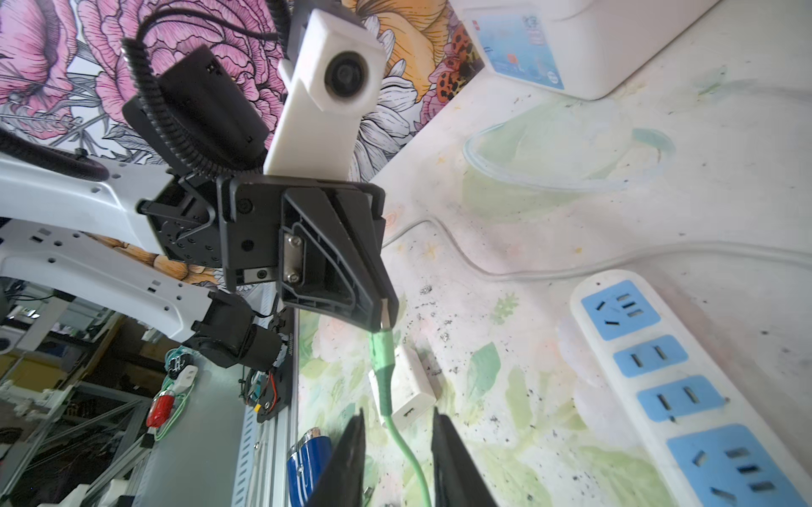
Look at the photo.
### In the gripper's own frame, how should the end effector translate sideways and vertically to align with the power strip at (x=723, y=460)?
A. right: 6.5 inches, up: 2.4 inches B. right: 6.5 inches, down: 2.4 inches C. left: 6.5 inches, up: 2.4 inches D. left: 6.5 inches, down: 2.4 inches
B

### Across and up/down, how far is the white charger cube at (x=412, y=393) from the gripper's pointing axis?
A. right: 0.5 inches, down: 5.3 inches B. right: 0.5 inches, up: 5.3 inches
A

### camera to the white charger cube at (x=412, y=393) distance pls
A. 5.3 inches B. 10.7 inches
B

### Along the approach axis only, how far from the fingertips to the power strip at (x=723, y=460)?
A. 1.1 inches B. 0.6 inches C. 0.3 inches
A

